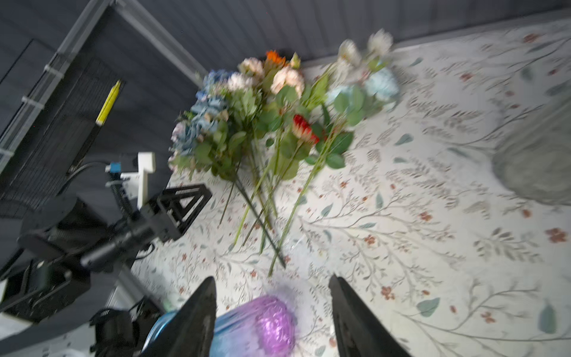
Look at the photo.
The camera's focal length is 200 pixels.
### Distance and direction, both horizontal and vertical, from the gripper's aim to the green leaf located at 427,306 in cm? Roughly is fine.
right by 22; down by 19

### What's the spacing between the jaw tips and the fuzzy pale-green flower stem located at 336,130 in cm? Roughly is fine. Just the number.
39

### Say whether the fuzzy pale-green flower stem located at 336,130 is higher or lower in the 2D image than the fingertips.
higher

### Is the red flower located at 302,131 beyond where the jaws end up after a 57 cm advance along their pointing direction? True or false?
false

